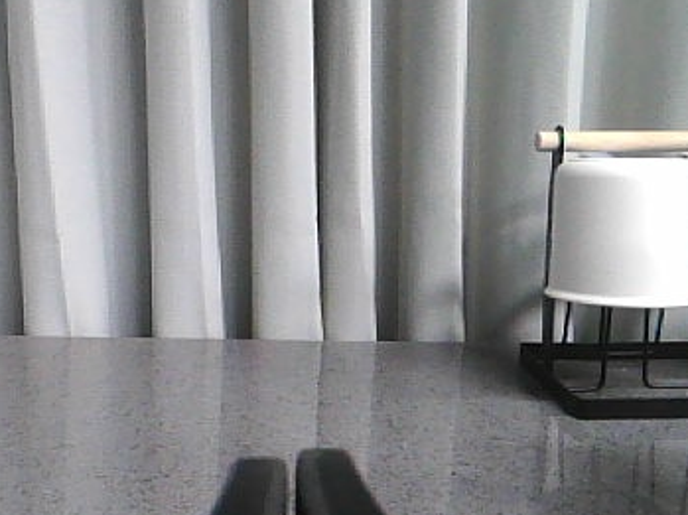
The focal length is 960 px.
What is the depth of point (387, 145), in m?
0.81
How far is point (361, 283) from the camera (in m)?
0.80
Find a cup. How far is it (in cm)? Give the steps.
Location: (625, 243)
Endpoints: (654, 305), (657, 157)
Size in pixels = √((657 − 654)² + (305 − 157)²) = 148 px
True size ≈ 8.9 cm
Depth = focal length × true size / size in pixels = 960 × 8.9 / 148 = 57.7 cm
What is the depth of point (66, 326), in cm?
80.3
